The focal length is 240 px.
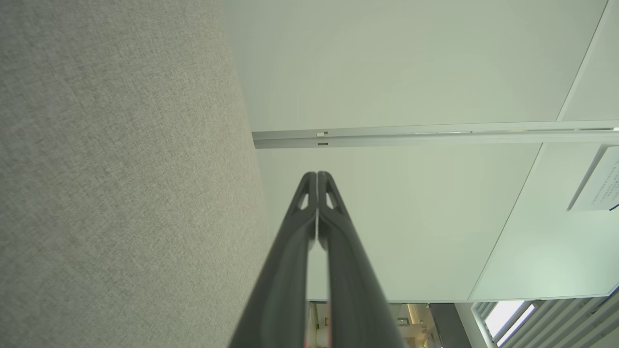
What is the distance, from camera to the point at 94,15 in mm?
137

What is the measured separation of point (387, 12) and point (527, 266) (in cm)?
118.7

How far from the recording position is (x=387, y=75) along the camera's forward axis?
0.65 meters

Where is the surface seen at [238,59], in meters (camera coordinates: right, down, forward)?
(-0.201, -0.306, 0.660)

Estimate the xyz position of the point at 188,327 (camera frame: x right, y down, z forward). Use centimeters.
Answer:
(-11.9, 15.8, 22.3)

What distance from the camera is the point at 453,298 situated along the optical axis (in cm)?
113.5

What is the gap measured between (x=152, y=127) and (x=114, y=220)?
0.244ft

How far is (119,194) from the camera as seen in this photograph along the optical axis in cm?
15.5

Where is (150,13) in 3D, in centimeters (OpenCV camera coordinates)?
(-12.8, -12.4, 18.2)

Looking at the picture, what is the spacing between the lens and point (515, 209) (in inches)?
32.78

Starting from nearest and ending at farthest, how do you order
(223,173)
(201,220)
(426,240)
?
(201,220), (223,173), (426,240)

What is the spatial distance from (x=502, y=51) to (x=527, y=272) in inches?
38.90

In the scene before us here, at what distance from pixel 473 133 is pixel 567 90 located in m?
0.27

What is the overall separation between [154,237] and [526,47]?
87.9 cm

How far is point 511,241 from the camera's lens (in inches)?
35.81

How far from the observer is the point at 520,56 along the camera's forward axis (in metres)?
0.59

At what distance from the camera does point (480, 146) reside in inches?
28.84

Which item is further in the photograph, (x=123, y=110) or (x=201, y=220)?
(x=201, y=220)

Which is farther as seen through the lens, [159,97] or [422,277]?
[422,277]

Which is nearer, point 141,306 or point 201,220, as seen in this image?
point 141,306

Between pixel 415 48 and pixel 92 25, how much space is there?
2.196 ft

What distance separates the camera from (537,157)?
727 mm

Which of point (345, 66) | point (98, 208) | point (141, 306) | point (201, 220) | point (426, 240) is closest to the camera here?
point (98, 208)
